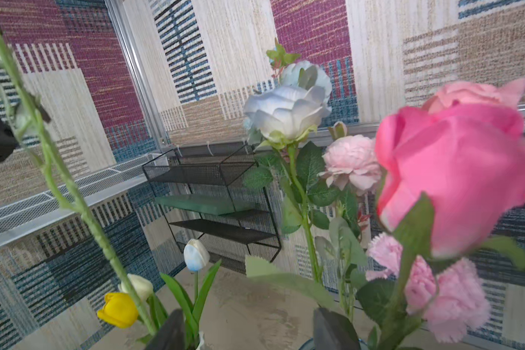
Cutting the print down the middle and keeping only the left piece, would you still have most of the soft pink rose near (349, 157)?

No

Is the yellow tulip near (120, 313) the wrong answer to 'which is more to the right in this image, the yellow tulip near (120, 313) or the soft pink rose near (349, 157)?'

Yes

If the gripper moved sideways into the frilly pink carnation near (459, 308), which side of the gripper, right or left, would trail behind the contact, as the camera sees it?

Left

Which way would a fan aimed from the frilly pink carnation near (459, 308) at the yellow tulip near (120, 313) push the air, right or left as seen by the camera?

Left

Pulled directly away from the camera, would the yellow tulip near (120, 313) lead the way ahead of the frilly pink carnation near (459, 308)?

Yes

